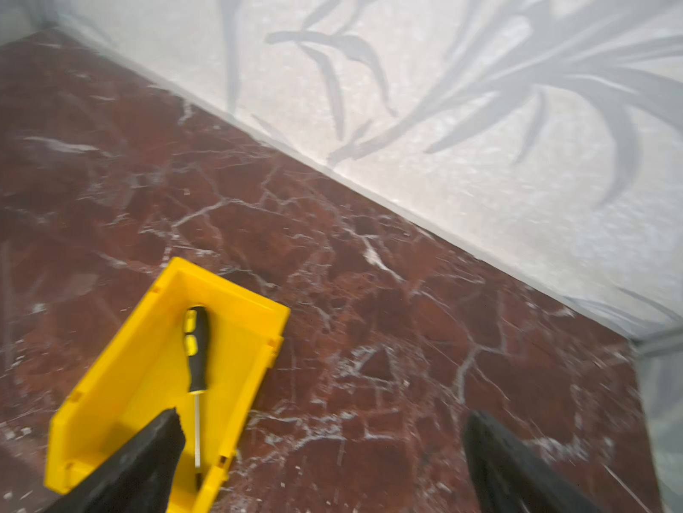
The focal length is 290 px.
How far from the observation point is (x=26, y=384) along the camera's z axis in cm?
24.3

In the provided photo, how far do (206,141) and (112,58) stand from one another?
0.806ft

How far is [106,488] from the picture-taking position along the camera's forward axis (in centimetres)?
5.9

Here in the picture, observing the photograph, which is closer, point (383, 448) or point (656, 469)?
point (383, 448)

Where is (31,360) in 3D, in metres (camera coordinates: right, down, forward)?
(-0.295, 0.093, 0.251)

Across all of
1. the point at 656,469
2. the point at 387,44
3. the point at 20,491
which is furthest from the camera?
the point at 656,469

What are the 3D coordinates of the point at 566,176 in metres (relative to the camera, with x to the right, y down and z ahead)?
(0.294, -0.098, 0.404)

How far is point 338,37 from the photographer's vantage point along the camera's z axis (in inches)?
14.99

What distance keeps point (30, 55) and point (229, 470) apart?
25.65 inches

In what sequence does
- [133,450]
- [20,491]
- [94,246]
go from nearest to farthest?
[133,450], [20,491], [94,246]

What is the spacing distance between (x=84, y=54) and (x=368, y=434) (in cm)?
70.5

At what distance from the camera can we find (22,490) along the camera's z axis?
21.2 centimetres

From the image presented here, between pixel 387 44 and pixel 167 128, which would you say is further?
pixel 167 128

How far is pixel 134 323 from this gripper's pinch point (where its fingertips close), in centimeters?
21.0

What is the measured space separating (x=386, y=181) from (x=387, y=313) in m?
0.221

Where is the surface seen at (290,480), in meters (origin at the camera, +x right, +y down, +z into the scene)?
(-0.050, 0.200, 0.271)

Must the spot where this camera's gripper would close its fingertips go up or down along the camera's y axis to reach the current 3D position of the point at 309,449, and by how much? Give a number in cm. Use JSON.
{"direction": "down", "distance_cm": 13.1}

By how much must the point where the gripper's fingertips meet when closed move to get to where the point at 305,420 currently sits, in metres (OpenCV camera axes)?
(-0.031, 0.111, 0.206)

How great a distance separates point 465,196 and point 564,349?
25.4 centimetres

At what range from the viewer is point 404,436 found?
323 millimetres

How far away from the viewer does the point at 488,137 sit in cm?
40.4

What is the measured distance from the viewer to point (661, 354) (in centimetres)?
50.5

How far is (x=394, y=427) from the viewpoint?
32.4cm

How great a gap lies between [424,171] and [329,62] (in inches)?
8.07

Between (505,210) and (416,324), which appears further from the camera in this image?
(505,210)

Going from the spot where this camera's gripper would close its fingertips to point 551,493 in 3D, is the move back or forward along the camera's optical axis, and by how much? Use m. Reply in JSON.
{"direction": "back", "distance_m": 0.029}

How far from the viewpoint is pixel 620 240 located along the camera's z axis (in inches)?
17.23
